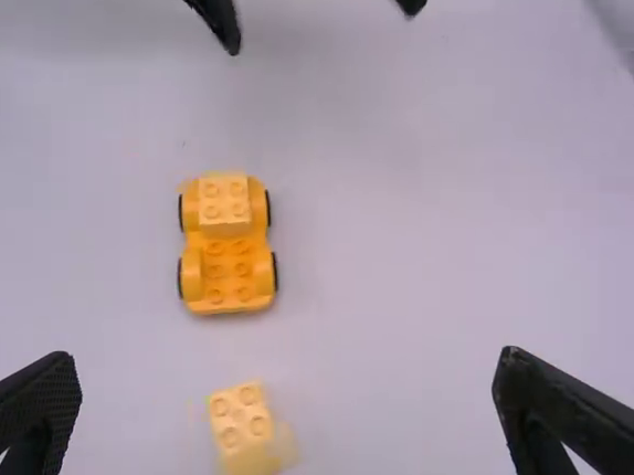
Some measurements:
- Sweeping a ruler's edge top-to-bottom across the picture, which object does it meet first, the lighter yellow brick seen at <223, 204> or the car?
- the lighter yellow brick
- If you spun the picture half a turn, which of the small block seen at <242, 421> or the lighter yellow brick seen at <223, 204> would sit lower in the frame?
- the lighter yellow brick
